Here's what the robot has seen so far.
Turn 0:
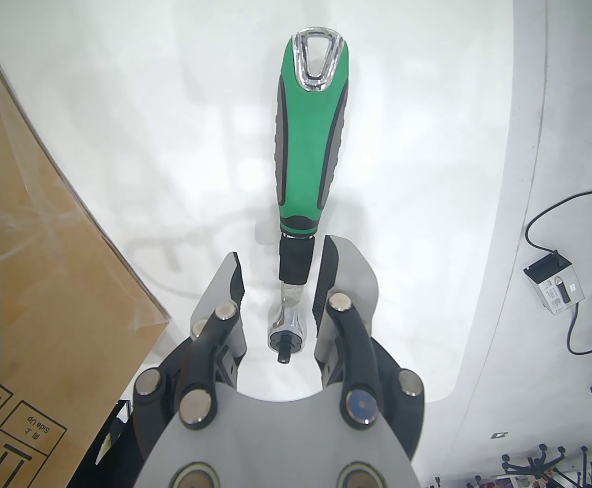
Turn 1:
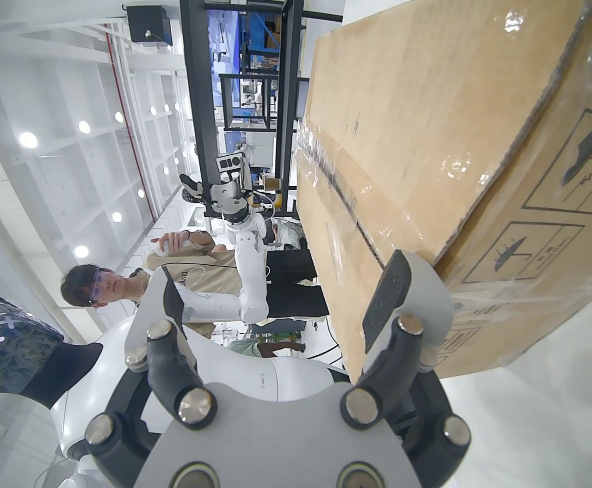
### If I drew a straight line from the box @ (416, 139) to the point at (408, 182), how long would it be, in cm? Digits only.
1.9

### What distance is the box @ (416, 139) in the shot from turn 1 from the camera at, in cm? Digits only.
9.6

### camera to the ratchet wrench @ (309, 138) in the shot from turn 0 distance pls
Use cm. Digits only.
8.8

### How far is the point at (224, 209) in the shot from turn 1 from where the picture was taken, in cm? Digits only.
47.7

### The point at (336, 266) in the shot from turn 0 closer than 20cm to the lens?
Yes.

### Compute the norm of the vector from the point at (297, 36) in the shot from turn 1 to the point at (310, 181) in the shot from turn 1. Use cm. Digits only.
73.6

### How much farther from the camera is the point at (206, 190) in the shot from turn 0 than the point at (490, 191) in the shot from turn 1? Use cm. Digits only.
6.4

